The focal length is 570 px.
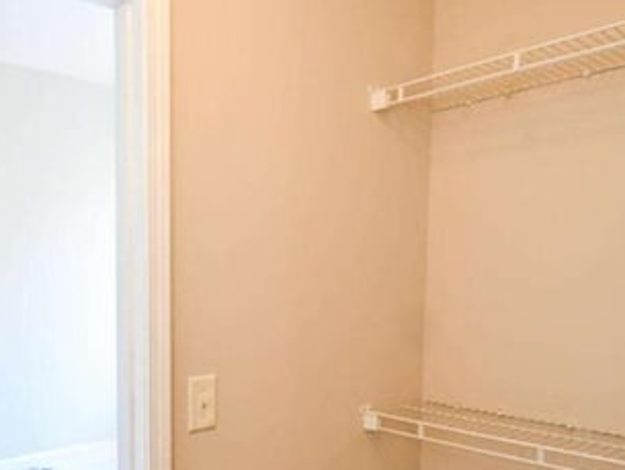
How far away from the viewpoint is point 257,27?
149 centimetres

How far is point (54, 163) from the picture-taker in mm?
2814

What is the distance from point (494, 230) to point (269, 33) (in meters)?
0.90

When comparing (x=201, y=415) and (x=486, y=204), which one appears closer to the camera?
(x=201, y=415)

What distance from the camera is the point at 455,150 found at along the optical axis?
6.53ft

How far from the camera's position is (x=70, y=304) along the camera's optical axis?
2821 mm

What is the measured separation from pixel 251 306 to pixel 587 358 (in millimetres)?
941

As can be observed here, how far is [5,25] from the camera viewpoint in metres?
2.28

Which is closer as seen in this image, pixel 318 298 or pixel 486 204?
pixel 318 298

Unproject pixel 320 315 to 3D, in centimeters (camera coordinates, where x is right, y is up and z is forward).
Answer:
(1, -23, 162)

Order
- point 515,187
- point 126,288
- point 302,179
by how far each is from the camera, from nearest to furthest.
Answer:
1. point 126,288
2. point 302,179
3. point 515,187

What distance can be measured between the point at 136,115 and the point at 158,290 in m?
0.38

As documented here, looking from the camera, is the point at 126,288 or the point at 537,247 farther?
the point at 537,247

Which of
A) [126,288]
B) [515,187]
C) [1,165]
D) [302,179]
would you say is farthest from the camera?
[1,165]

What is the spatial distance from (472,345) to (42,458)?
211cm

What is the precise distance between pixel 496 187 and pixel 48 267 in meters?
2.10

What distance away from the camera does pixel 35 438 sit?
259cm

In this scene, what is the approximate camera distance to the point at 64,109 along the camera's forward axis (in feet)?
9.47

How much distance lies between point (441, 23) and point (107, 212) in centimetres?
187

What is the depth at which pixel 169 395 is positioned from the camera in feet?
3.99

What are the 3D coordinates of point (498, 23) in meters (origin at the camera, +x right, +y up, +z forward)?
(0.52, 0.61, 1.93)

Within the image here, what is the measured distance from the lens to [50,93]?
283 cm

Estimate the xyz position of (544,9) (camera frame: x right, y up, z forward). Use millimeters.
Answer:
(610, 613, 1864)
